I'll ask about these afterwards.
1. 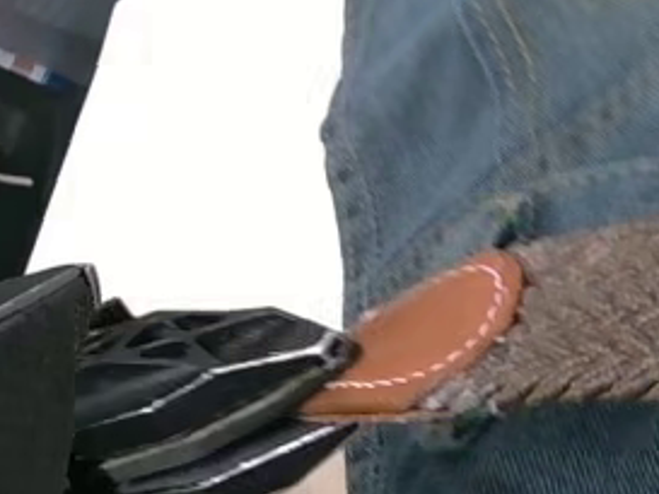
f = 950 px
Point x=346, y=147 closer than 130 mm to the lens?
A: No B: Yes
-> A
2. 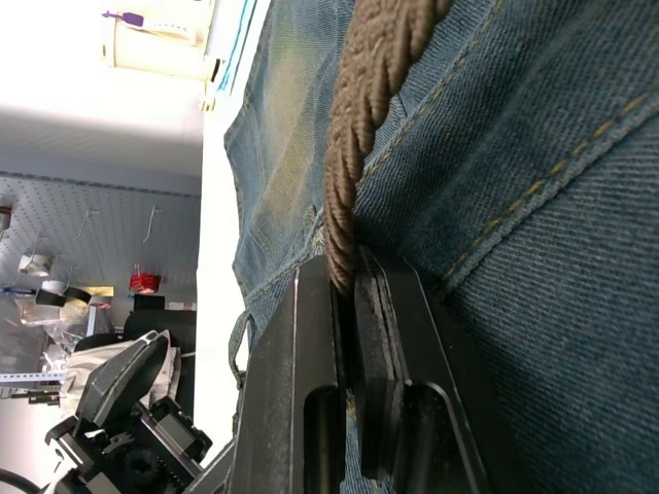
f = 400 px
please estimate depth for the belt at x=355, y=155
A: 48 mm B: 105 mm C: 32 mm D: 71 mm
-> D
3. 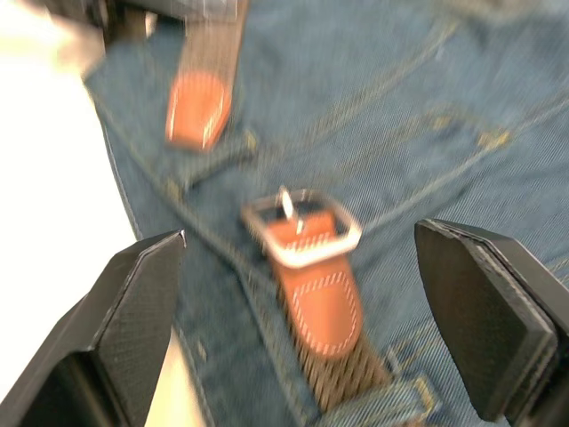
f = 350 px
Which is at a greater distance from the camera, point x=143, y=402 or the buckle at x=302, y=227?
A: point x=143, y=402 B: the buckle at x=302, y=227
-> B
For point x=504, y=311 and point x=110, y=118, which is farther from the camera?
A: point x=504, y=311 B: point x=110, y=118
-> B
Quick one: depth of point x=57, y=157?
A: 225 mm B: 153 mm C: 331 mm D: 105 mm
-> A
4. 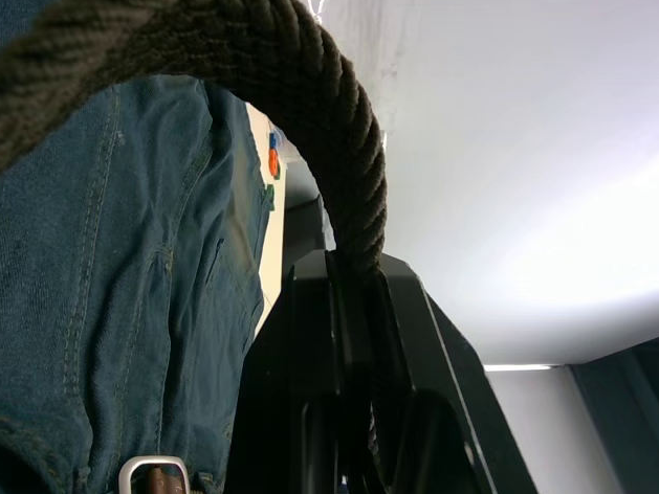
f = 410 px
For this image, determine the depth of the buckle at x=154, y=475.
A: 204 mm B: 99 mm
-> A
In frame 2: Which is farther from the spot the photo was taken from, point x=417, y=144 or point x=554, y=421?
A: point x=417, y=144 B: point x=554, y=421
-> A
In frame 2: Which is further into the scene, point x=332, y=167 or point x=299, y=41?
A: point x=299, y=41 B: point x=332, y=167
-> A
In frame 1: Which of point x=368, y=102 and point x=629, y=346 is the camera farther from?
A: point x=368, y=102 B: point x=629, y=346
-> A
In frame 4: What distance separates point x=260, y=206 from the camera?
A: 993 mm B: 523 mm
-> B
